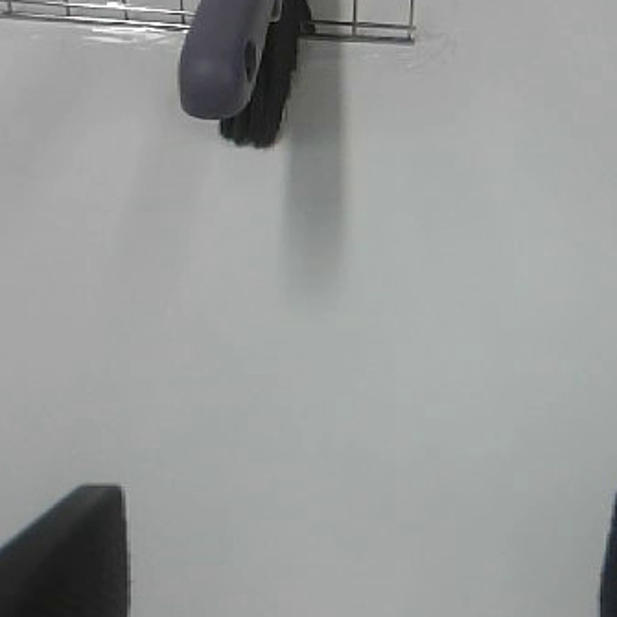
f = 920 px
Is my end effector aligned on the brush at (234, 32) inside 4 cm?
No

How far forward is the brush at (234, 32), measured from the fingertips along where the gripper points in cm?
Roughly 28 cm

